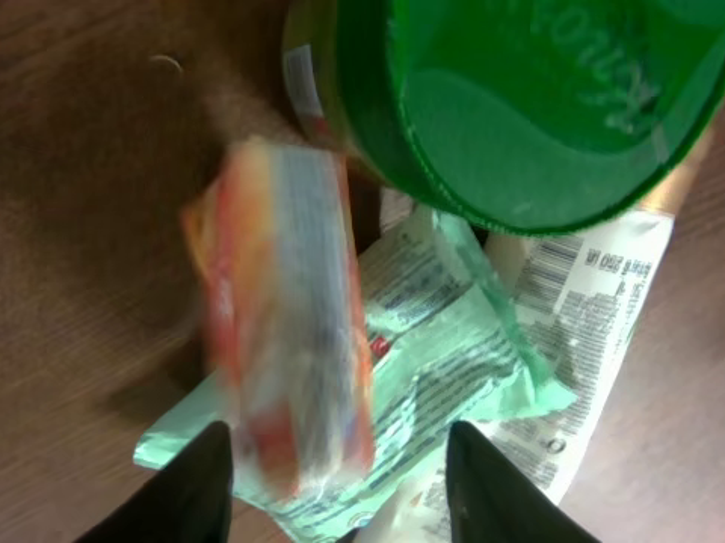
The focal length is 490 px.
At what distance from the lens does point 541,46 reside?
3.03 inches

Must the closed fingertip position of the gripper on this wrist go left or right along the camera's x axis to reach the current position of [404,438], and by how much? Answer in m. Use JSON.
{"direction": "right", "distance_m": 0.018}

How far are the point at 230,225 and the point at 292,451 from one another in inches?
2.28

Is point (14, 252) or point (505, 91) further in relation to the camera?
point (14, 252)

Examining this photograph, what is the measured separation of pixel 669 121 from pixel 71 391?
177 mm

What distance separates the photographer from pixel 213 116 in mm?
142

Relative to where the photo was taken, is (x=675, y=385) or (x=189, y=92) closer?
(x=189, y=92)

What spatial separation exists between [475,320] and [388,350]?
0.087ft

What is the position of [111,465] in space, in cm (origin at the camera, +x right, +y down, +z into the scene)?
(-8.9, 6.9, 16.8)

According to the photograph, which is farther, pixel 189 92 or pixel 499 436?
pixel 499 436

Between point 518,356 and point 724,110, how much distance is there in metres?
0.145

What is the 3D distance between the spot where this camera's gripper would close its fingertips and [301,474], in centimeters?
2.7

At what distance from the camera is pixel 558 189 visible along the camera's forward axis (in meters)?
0.088

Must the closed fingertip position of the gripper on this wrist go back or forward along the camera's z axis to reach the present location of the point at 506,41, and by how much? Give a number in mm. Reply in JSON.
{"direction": "back", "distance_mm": 19}

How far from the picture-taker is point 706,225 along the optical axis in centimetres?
22.3

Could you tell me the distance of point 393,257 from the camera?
0.482ft

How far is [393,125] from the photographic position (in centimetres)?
7.9

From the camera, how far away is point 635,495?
277 millimetres

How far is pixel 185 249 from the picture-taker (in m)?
0.152

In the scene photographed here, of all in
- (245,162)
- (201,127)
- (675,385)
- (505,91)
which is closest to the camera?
(505,91)

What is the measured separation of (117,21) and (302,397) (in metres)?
0.111

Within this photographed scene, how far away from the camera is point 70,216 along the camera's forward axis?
13.8 cm

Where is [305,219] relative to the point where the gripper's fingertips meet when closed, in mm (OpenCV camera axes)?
(-8, -47, 25)

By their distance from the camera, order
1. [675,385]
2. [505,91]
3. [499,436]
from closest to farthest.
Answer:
[505,91]
[499,436]
[675,385]

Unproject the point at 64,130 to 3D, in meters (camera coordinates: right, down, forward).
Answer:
(-0.083, -0.039, 0.130)

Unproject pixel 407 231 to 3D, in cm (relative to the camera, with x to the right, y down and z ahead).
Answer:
(1.3, -1.2, 14.8)

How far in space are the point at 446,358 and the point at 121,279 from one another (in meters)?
0.103
